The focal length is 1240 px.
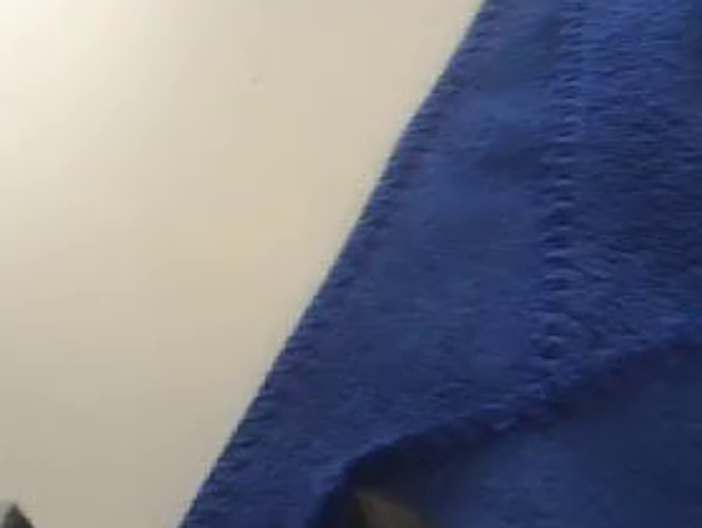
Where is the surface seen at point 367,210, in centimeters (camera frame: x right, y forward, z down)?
(0.3, 22.1, -0.9)

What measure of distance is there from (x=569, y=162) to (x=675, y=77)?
29 mm

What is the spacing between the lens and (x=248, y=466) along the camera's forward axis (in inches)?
7.58

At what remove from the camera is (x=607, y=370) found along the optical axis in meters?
0.205

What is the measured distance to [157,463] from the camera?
19.4 cm

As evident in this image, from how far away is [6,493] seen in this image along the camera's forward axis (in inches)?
7.40

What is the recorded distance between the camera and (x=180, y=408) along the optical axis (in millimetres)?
200

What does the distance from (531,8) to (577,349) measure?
0.077 m

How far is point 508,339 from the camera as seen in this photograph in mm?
207

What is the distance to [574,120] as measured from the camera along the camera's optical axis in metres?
0.233

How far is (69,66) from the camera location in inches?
9.44

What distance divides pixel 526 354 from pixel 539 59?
2.56 inches

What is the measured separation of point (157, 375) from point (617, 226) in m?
0.082

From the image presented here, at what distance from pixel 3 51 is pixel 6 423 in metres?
0.083

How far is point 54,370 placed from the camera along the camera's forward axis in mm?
202

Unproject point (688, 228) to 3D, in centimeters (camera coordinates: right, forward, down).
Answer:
(5.6, 22.2, -0.6)

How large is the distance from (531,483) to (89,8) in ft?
0.425

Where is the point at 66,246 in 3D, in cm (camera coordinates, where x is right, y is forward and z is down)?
(-5.0, 21.6, -0.3)
